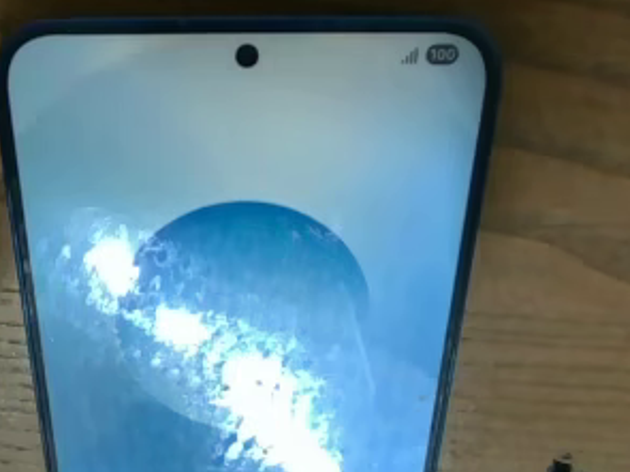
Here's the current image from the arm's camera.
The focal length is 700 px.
distance camera the spot at pixel (214,419)
(in m) Just the number.
Answer:
0.125
The spot at pixel (528,246) closer than 0.2 m to the lens? Answer yes or no.
Answer:
Yes
Is the spot at pixel (310,99) less than 0.2 m out from the lens? Answer yes or no.
Answer:
Yes
When you look at this picture and think about how far things are from the camera, which would you say is nearer, the spot at pixel (274,253) or the spot at pixel (609,302)?
Answer:
spot at pixel (274,253)
depth of the spot at pixel (5,191)
(in m) Just the number.
Answer:
0.106
What is the distance between the camera and the spot at pixel (312,124)? (in m) Just the number.
Answer:
0.108
